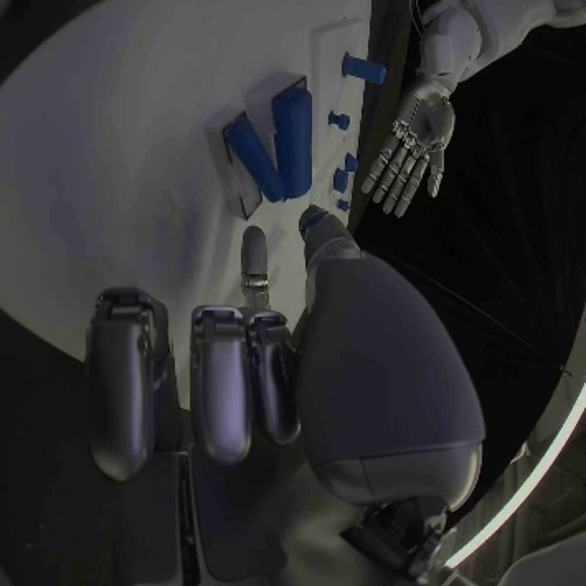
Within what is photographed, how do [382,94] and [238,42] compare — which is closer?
[238,42]

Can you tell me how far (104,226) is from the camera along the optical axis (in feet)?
0.239

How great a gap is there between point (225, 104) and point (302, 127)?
0.155 feet

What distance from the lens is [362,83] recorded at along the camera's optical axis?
0.795 feet

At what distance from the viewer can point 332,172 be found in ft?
0.873

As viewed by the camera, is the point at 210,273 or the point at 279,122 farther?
the point at 210,273

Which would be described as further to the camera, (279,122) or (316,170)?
(316,170)

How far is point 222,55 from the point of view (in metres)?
0.084

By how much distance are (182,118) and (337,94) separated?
0.173 meters

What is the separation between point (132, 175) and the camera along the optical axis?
7.6 centimetres

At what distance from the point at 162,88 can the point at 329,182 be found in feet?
0.754

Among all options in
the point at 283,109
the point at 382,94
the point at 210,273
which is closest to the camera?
the point at 283,109

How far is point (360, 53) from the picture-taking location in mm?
196

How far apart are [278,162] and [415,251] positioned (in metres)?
0.684

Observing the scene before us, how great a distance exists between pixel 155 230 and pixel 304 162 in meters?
0.097

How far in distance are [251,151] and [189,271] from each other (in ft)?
0.227

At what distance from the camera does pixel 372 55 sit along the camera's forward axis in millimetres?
233

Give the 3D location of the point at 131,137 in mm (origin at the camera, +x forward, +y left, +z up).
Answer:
(68, 67, 50)

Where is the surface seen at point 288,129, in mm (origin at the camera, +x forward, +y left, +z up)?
(118, 3, 78)

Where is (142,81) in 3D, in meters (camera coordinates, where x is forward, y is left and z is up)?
(0.061, 0.062, 0.067)

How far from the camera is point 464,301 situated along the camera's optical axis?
59.6 centimetres

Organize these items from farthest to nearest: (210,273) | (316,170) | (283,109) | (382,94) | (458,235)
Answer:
(458,235) → (382,94) → (316,170) → (210,273) → (283,109)

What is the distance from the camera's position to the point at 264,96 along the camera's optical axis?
0.107 m
